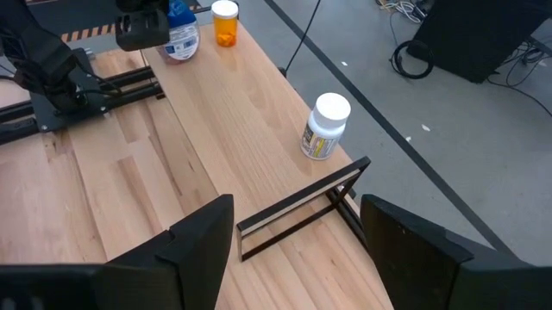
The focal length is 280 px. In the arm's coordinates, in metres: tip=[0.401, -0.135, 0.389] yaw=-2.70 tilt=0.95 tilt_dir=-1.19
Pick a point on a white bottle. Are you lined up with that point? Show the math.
White bottle: pixel (325, 127)
Where the gripper would land if lowered straight down: (259, 308)
Gap right in the image: about 0.068 m
Gap up in the image: about 0.183 m
Image right, in the arm's axes = (cos(yaw), sin(yaw)) = (cos(-2.70), sin(-2.70)) = (-0.904, -0.427)
Image up, in the arm's axes = (-sin(yaw), cos(yaw)) = (0.427, -0.904)
Move = gap right * image right + gap up * image up = 0.068 * (-0.904, -0.427) + 0.183 * (0.427, -0.904) = (0.017, -0.194) m
New position = tip + move = (0.401, -0.135) + (0.017, -0.194) = (0.418, -0.329) m
Distance to move = sqrt(0.017^2 + (-0.194)^2) = 0.195 m
Lined up (within 0.02 m)? 0.195 >= 0.02, so no
